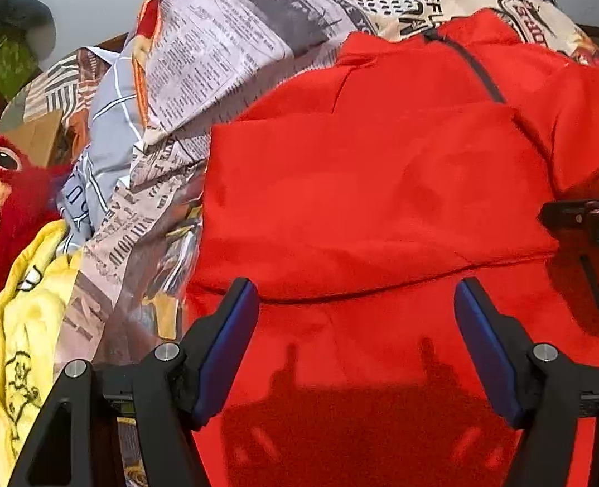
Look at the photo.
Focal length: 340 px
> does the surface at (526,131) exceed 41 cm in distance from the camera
no
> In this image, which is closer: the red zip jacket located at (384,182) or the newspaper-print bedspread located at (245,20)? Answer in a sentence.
The red zip jacket sits closer.
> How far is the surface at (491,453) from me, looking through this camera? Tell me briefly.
Depth: 13.8 cm.
